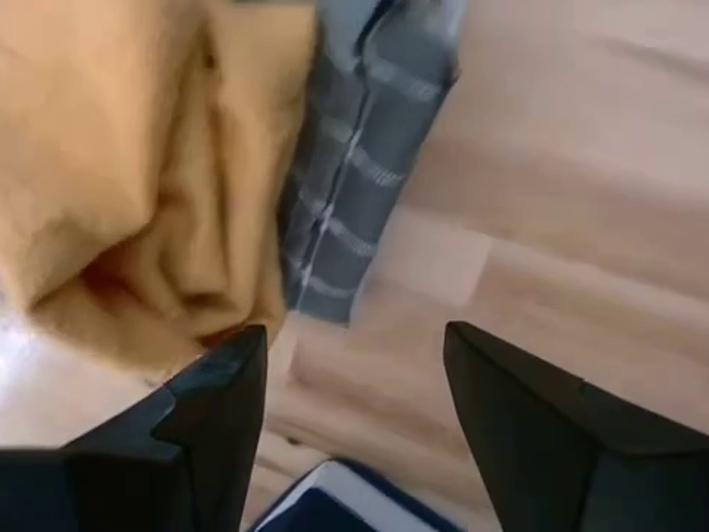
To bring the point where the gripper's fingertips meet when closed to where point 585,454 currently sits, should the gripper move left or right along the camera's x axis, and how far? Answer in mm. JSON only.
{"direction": "right", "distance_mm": 28}

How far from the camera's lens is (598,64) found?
0.191 m

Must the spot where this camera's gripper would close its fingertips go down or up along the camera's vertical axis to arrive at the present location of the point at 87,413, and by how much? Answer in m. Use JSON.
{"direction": "down", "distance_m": 0.090}

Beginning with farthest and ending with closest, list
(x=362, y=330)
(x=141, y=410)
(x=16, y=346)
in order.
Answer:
(x=16, y=346), (x=362, y=330), (x=141, y=410)

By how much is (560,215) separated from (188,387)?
0.187 meters

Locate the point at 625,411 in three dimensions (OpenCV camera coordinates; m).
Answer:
(0.037, 0.020, 0.069)

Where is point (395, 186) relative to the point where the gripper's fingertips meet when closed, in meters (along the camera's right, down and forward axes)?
(0.012, -0.046, 0.054)

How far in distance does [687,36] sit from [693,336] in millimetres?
123

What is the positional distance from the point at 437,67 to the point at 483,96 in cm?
7.5

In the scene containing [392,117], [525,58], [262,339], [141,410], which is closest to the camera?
[141,410]

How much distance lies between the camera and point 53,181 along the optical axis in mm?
134

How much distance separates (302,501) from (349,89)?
0.217 m

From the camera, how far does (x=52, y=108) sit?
13.8 cm

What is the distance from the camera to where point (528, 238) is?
0.220 m

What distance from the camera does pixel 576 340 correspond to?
0.761 ft

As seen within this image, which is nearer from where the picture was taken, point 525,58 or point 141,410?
point 141,410

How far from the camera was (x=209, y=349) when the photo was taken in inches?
6.89

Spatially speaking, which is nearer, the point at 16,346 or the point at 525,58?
the point at 525,58

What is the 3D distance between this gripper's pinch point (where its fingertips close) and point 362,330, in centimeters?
14.7

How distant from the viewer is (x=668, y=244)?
210 mm

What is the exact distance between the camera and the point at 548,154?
8.12 inches

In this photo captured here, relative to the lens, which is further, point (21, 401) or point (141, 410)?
point (21, 401)

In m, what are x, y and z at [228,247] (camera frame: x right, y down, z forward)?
(-0.044, -0.006, 0.164)

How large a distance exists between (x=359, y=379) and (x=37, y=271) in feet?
0.590

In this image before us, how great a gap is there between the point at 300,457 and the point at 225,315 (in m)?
0.162

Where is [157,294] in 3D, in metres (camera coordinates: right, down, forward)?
(-0.067, 0.010, 0.158)

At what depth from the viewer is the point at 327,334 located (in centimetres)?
26.1
